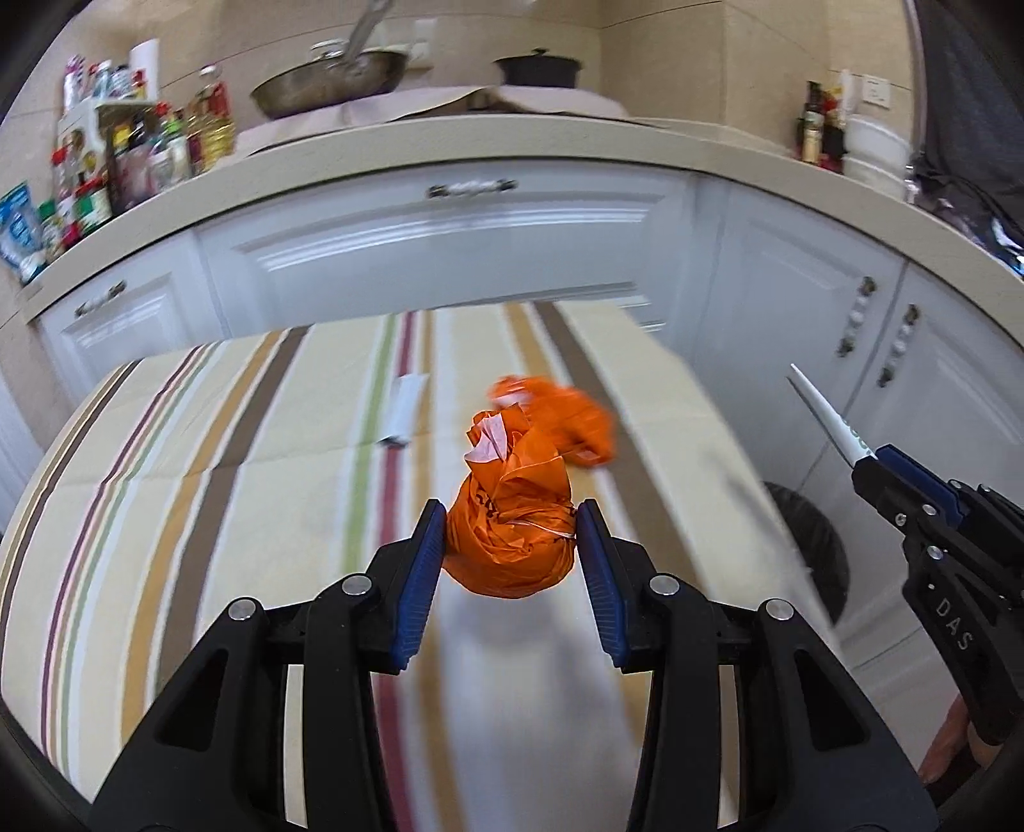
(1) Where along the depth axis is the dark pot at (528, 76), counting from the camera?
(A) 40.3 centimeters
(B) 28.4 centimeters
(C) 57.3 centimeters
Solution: (C) 57.3 centimeters
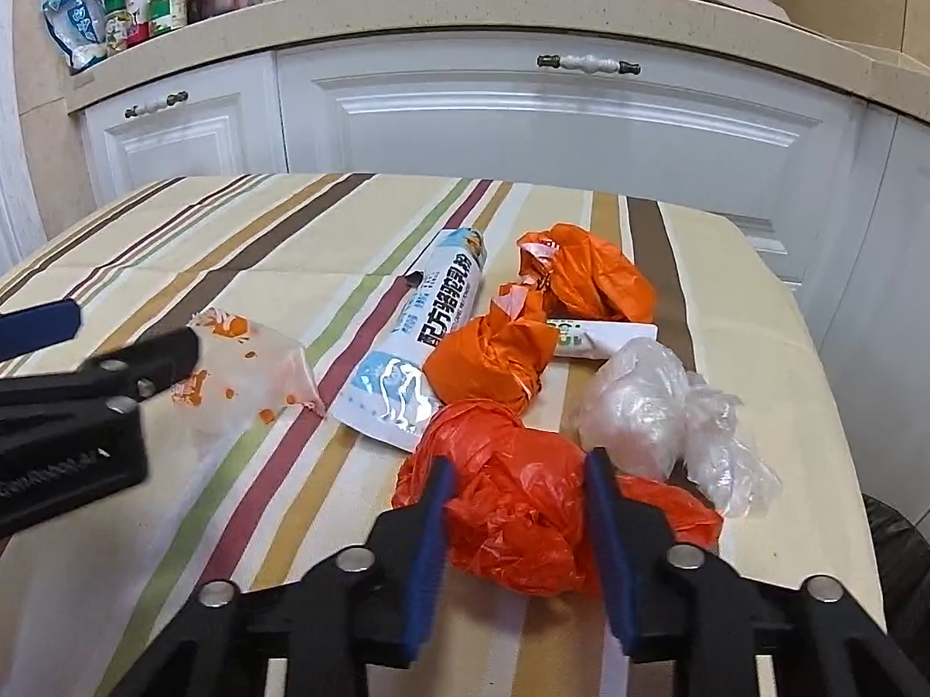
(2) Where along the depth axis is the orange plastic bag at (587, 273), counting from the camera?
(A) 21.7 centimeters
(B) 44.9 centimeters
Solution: (A) 21.7 centimeters
